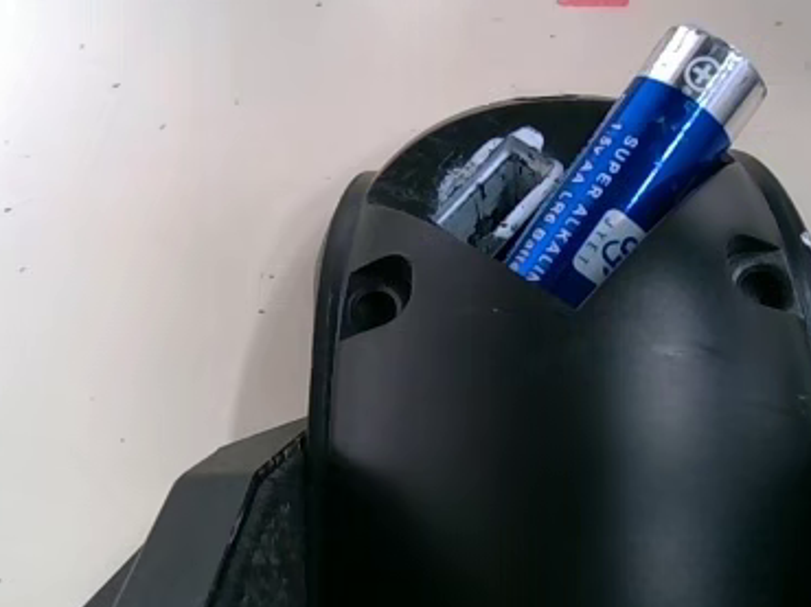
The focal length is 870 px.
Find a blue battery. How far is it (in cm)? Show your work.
Position in the image: (667, 136)
Edges: (591, 136), (680, 201)
Apparent size = sqrt((680 - 591)^2 + (201 - 136)^2) = 110 px
Real size: about 1.2 cm
Depth = focal length * real size / apparent size = 870 * 1.2 / 110 = 9.5 cm
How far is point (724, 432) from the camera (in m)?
0.09
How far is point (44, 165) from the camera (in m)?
0.14
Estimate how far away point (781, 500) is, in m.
0.08
